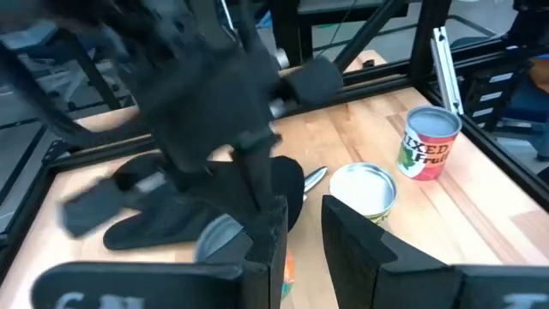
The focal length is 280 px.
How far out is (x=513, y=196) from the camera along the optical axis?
0.358 meters

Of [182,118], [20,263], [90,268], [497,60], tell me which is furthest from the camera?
[497,60]

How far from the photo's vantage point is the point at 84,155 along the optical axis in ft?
1.707

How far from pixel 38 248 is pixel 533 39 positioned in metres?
0.939

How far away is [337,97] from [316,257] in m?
0.315

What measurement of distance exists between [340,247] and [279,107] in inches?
5.17

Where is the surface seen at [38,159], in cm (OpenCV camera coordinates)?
(-169.2, 1.1, 194.7)

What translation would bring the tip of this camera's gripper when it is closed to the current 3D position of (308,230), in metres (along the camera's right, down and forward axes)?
(0.032, 0.077, 0.258)

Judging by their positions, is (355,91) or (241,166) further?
(355,91)

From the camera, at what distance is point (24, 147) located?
6.842 feet

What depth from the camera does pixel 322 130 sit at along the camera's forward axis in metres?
0.497

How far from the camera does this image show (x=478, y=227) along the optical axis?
1.102 ft

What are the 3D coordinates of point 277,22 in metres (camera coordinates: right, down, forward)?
(0.002, -0.383, 0.785)

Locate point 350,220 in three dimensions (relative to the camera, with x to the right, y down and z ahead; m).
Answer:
(0.022, 0.018, 0.082)

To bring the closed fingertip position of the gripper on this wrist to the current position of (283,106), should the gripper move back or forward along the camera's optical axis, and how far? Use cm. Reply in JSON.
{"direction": "forward", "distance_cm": 8.6}

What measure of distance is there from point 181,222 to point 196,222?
0.077 ft

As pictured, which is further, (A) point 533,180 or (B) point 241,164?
(A) point 533,180

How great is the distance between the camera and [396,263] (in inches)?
2.28

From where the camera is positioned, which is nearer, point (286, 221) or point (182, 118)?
point (286, 221)

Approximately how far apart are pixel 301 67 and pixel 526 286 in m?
0.167

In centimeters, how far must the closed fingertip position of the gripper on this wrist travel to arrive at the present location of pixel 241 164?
6.5

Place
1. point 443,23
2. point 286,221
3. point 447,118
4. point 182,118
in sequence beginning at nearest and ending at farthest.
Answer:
point 286,221
point 182,118
point 447,118
point 443,23

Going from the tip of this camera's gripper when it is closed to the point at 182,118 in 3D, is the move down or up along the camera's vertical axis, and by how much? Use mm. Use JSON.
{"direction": "up", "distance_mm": 38}

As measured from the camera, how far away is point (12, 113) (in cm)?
246.9

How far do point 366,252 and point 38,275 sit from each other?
1.609 feet

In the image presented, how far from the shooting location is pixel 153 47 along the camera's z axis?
134 mm

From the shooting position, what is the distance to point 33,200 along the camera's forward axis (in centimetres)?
46.3
